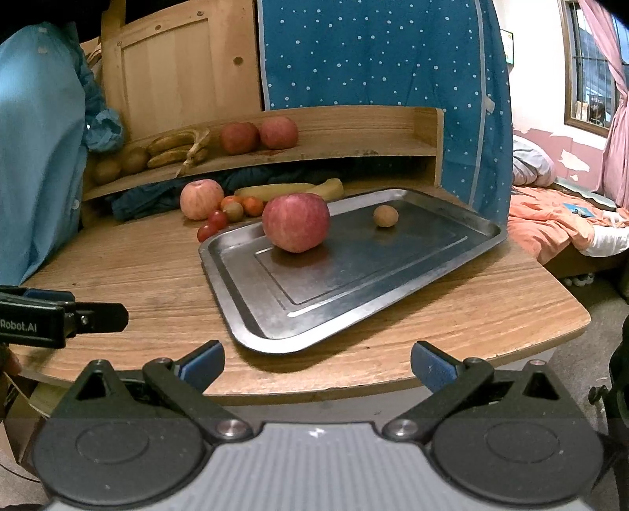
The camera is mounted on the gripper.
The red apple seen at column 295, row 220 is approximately six centimetres in width.
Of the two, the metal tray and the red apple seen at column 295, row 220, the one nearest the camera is the metal tray.
